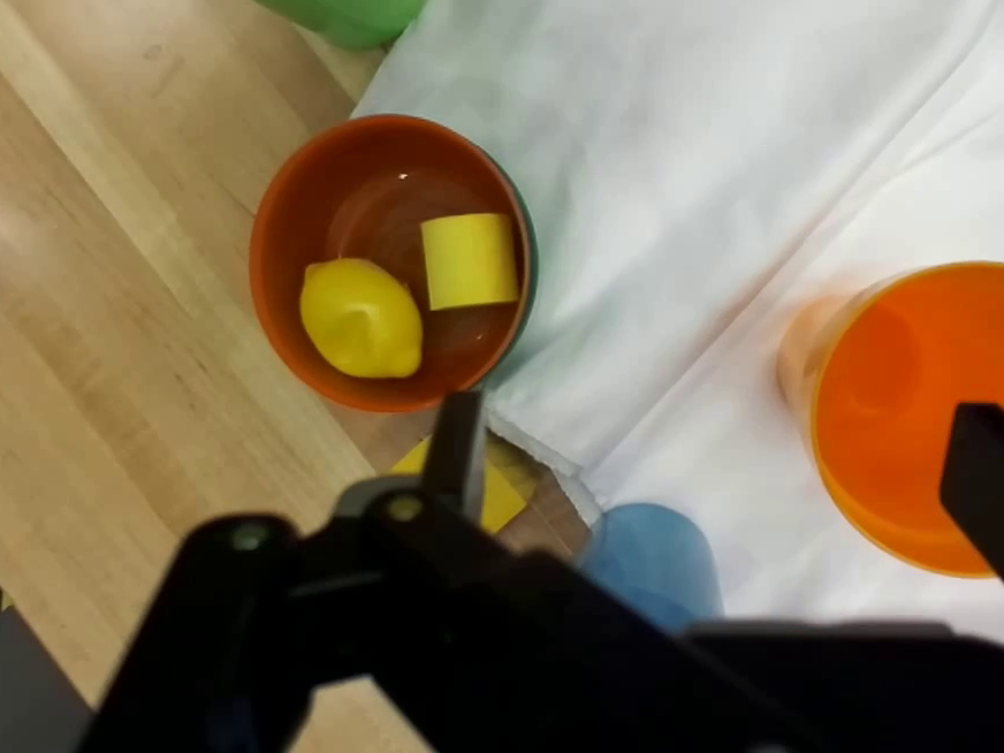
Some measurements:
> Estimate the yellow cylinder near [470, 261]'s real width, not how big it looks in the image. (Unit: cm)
Around 3.7 centimeters.
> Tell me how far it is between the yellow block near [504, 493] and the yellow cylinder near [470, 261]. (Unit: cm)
Around 9.8 centimeters.
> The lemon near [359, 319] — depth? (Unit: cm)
Around 34.4 centimeters.
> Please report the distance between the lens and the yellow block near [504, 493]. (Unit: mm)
Around 355 millimeters.
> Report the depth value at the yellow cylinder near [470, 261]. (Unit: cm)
Around 33.9 centimeters.
